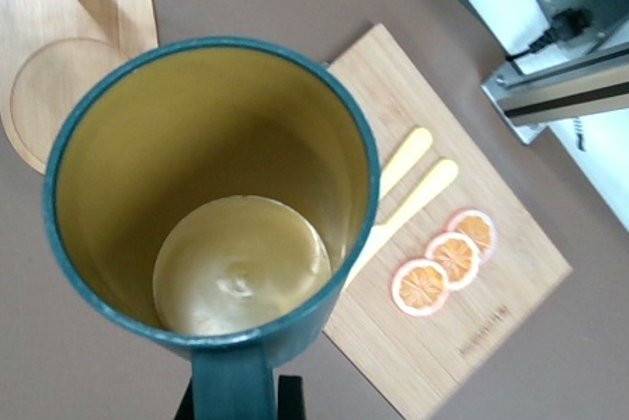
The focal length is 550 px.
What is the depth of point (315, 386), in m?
0.541
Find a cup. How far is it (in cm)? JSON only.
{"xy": [205, 121], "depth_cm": 16.0}
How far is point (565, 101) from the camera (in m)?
0.472
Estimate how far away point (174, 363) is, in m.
0.513
